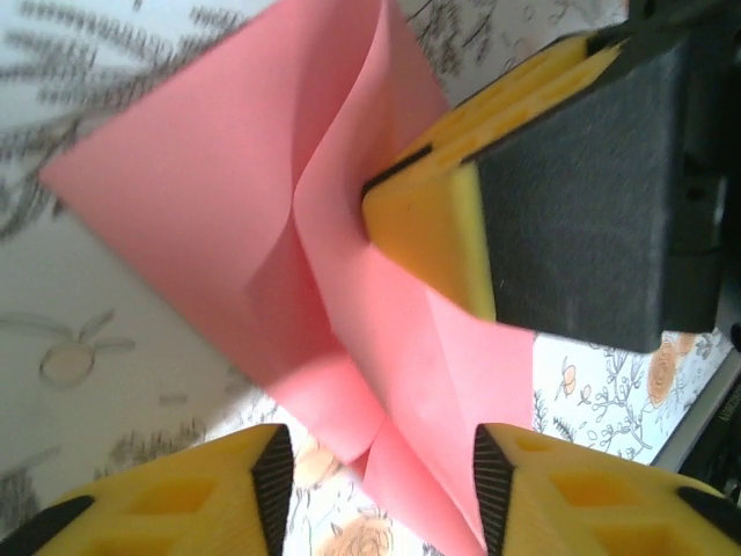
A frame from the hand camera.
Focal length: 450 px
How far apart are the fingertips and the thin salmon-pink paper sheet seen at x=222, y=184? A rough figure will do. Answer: About 7 cm.
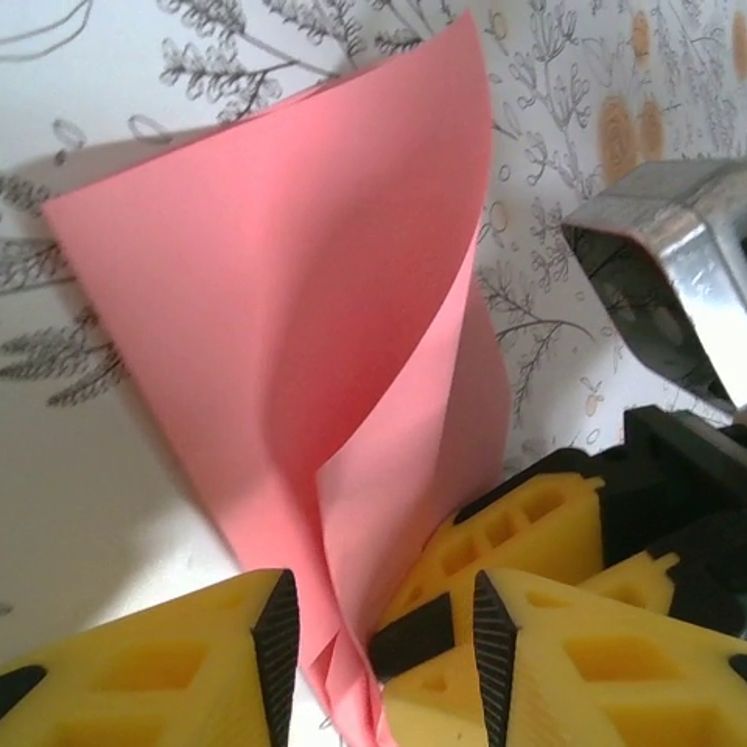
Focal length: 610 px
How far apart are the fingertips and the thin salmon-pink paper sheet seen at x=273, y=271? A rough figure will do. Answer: About 6 cm.
